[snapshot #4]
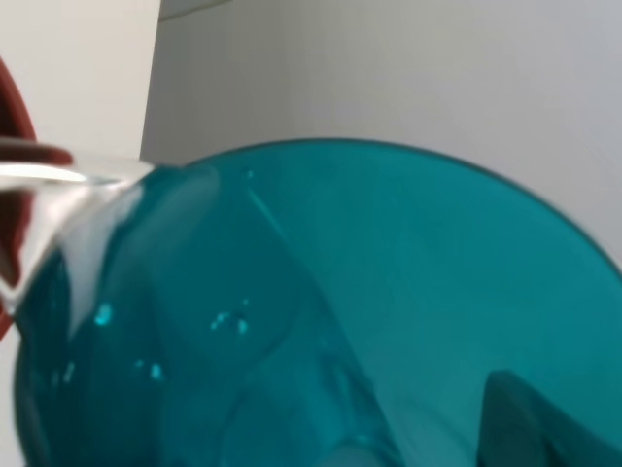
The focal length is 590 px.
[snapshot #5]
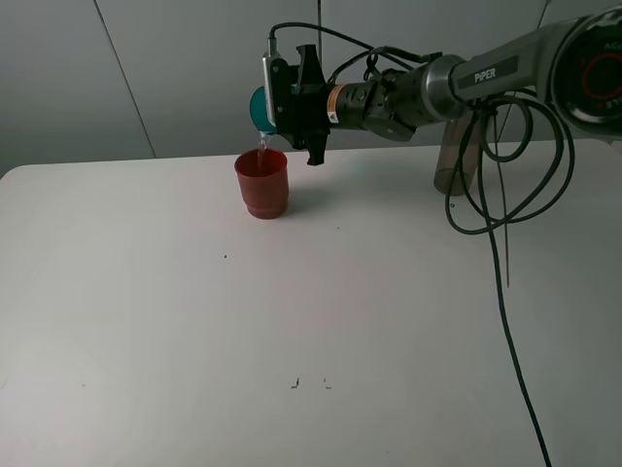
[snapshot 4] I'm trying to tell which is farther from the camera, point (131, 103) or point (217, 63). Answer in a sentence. The farther one is point (217, 63).
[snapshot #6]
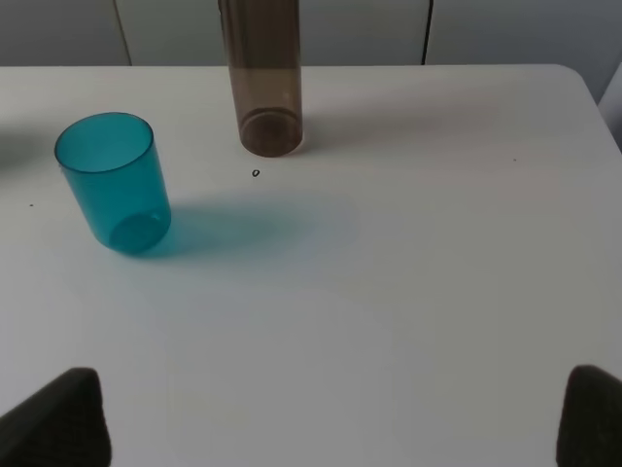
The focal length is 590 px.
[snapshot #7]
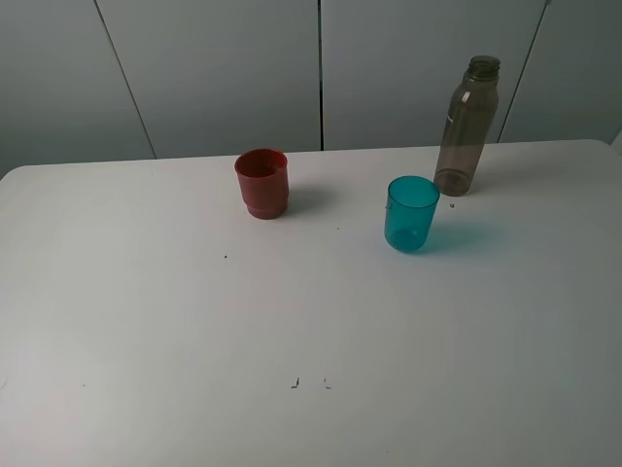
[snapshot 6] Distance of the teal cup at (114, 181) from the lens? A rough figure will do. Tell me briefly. About 0.42 m.
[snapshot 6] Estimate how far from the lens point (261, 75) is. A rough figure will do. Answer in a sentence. I'd say 0.50 m.
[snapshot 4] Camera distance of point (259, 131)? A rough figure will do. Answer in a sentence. The camera is 0.43 m from point (259, 131).
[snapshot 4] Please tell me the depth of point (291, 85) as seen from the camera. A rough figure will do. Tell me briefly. Depth: 0.42 m.
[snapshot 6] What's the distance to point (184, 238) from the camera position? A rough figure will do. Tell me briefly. Around 0.50 m.
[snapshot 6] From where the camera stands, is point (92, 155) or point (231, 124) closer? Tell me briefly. point (92, 155)
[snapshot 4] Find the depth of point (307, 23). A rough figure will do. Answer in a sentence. Point (307, 23) sits about 0.42 m away.
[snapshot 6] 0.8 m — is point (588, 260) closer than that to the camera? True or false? true
